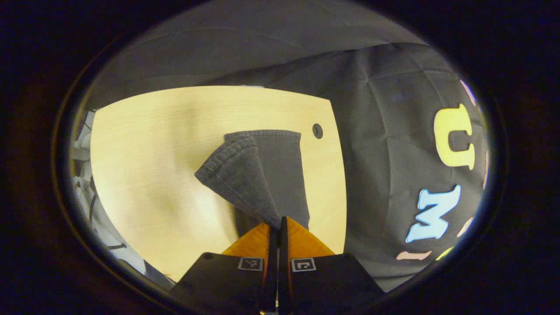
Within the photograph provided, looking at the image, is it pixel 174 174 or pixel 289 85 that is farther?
pixel 289 85

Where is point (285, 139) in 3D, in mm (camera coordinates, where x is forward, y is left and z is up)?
(401, -20, 66)

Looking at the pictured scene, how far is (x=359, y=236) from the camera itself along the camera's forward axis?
27.47 inches

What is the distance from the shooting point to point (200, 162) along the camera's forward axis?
0.26 metres

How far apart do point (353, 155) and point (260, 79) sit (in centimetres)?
104.6

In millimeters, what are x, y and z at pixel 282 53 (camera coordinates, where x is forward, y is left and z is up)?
(720, -30, 856)

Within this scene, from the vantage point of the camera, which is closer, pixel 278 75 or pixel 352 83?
pixel 352 83

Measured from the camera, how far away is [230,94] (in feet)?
1.02

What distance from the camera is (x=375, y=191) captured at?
0.65m

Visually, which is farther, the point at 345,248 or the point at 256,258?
the point at 345,248

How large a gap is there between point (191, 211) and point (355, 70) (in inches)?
43.70

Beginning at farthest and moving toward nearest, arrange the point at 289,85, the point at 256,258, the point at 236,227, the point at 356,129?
the point at 289,85 → the point at 356,129 → the point at 236,227 → the point at 256,258

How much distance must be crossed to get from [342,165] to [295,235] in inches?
24.10

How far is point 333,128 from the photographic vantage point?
0.61 m

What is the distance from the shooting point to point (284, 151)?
1.299 ft

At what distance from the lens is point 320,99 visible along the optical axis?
0.57 metres

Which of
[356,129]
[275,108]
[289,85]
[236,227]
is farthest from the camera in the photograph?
[289,85]

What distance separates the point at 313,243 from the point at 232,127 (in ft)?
1.02

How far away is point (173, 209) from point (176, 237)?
0.08 metres

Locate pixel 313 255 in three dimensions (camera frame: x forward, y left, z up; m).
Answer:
(0.069, -0.023, -0.071)

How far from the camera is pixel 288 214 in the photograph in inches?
15.16

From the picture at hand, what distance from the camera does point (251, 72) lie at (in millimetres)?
904

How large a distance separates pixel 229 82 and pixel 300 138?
960mm
